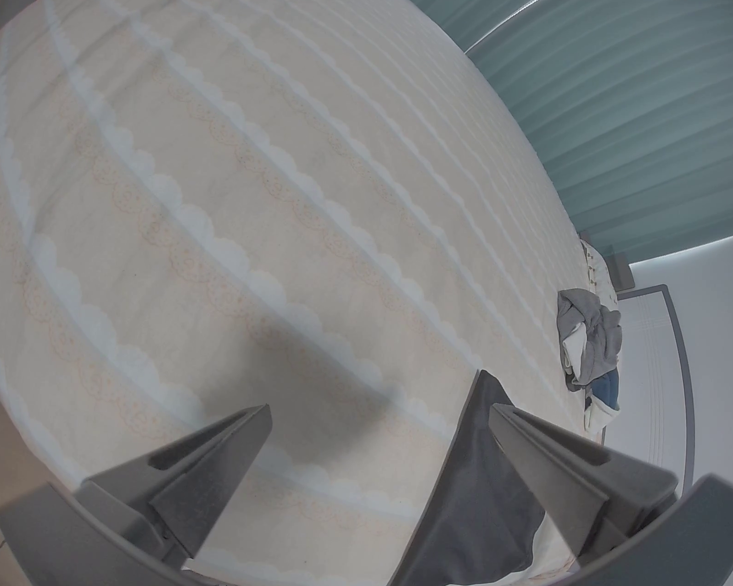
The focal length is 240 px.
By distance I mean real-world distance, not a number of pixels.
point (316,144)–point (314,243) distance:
91 millimetres
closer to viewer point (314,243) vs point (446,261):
point (314,243)
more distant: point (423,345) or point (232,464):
point (423,345)
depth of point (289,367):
132 millimetres
